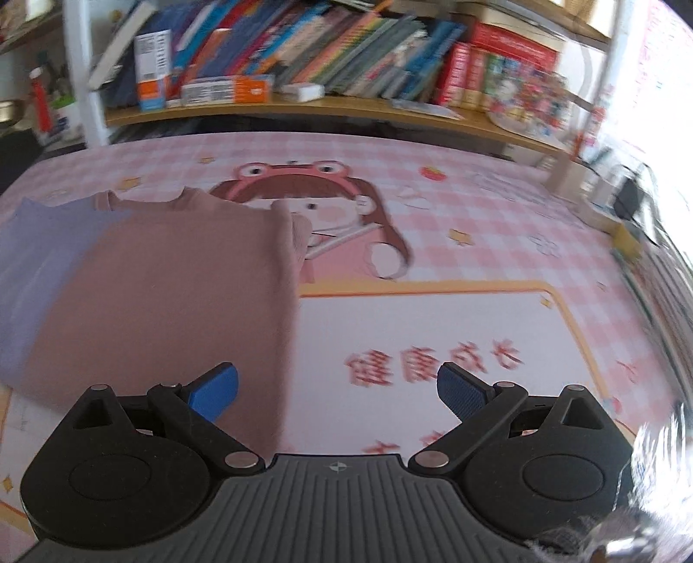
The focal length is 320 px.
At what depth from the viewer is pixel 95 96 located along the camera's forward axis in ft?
1.183

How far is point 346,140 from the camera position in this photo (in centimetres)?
45.5

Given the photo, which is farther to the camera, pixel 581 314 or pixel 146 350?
pixel 581 314

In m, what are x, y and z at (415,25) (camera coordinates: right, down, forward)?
(0.134, -0.448, 0.401)

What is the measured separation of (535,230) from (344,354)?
30.7 centimetres

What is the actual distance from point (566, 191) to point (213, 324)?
1.794 feet

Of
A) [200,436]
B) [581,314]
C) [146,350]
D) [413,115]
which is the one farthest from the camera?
[413,115]

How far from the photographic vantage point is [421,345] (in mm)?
225

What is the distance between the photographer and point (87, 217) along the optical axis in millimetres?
270

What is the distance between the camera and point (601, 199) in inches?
14.69

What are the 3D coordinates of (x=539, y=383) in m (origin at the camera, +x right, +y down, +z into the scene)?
(0.157, 0.073, 0.208)

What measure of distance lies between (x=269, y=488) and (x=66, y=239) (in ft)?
1.136

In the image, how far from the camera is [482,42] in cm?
42.3

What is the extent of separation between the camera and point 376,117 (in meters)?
0.476

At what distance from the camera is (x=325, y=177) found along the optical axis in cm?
36.8

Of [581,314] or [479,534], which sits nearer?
[479,534]

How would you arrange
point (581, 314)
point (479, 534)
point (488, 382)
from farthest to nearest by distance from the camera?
point (581, 314)
point (488, 382)
point (479, 534)

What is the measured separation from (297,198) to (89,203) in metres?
0.250

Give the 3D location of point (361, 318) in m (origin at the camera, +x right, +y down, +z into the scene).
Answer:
(0.018, 0.021, 0.236)

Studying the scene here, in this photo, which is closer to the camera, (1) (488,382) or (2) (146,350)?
(2) (146,350)

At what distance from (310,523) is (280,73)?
59.9 centimetres

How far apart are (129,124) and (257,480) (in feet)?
2.191

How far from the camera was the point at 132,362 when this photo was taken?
0.170 metres
